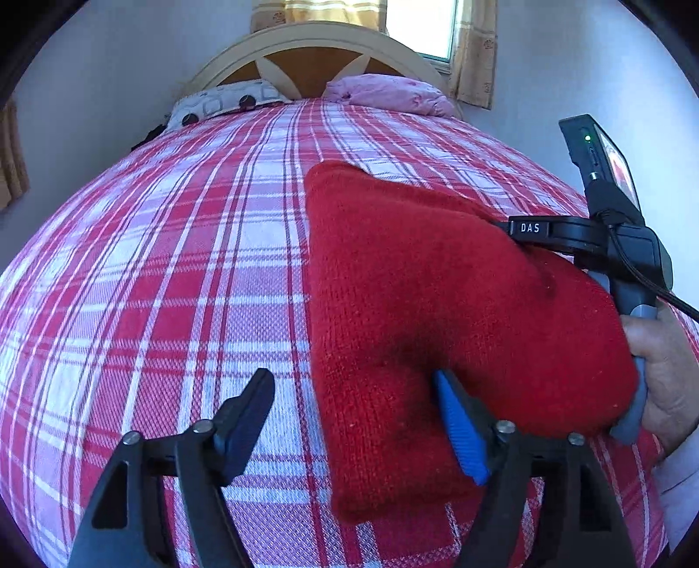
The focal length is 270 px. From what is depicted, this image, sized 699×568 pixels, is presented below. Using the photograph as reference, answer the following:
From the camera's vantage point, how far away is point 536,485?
0.086 meters

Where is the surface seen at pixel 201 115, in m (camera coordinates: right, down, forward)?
(-0.599, -0.750, 0.759)

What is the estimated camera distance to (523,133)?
125.2 centimetres

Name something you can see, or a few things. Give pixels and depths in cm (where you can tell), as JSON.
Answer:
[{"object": "wooden headboard", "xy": [323, 57]}, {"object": "red knitted garment", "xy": [437, 306], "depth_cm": 12.8}]

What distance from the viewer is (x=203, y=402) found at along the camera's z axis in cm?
11.0

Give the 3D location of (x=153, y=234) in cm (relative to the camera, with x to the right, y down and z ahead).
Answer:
(-20.0, -6.9, 21.2)

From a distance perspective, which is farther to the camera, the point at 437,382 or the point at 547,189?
the point at 547,189

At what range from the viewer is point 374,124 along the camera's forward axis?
0.609 meters

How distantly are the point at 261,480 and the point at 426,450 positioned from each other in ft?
0.223

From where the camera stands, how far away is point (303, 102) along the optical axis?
38.71 inches

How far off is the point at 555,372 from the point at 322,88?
1558mm

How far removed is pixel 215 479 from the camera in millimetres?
52

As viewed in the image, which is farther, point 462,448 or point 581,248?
point 581,248

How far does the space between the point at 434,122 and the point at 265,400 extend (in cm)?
101.4

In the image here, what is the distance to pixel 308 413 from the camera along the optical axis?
0.113 m

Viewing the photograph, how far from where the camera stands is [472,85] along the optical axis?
106.3 cm

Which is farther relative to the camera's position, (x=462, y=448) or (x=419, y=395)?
(x=419, y=395)

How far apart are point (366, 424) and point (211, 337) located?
0.321ft
